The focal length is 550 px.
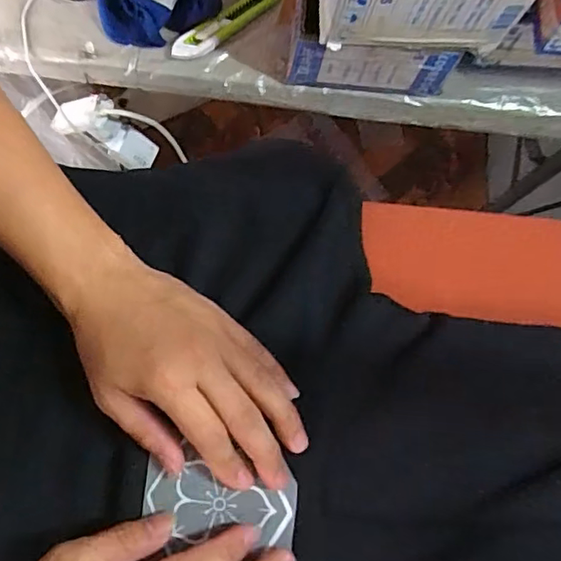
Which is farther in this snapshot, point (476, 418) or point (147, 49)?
point (147, 49)

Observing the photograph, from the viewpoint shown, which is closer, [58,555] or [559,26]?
[58,555]

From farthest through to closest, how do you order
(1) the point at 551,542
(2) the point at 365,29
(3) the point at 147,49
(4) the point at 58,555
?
(3) the point at 147,49 → (2) the point at 365,29 → (1) the point at 551,542 → (4) the point at 58,555

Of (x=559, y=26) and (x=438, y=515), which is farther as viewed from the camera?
(x=559, y=26)

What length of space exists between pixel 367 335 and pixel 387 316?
1.9 centimetres

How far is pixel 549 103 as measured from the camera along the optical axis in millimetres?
605

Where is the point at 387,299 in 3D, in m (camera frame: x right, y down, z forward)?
(0.067, 0.011, 0.375)

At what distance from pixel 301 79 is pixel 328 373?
340 millimetres

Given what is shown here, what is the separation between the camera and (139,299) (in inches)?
12.43

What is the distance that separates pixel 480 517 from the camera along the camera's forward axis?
35.1 centimetres

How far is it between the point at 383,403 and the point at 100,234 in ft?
0.664

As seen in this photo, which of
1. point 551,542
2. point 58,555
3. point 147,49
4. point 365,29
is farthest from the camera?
point 147,49

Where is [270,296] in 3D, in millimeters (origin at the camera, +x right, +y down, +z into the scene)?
(-9, 10, 371)

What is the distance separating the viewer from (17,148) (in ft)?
0.979

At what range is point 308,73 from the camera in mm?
557

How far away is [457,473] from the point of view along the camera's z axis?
35.6 centimetres

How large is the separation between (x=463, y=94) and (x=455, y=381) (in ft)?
1.157

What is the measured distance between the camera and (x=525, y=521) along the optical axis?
0.351 meters

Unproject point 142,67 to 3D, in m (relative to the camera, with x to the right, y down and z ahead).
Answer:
(-0.151, -0.234, 0.570)

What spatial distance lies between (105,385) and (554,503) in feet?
0.886

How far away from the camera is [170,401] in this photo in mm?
300

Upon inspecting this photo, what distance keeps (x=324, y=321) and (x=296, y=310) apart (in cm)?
1.9

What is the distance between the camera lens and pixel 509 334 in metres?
0.375
